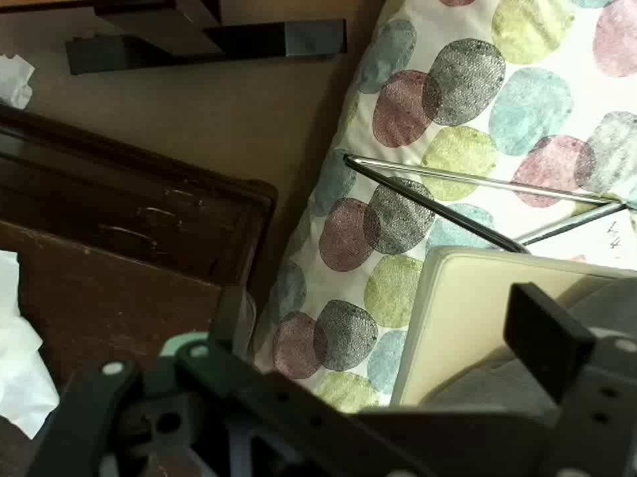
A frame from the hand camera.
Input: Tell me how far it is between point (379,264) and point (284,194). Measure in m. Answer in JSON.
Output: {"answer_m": 0.449}
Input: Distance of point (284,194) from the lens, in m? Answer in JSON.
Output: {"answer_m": 1.287}
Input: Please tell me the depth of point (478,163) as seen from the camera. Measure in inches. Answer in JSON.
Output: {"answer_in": 34.7}
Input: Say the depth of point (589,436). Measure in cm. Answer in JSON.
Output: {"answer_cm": 8.2}
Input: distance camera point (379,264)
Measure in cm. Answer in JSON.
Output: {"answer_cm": 92.4}
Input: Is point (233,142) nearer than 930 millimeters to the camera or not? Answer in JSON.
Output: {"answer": false}
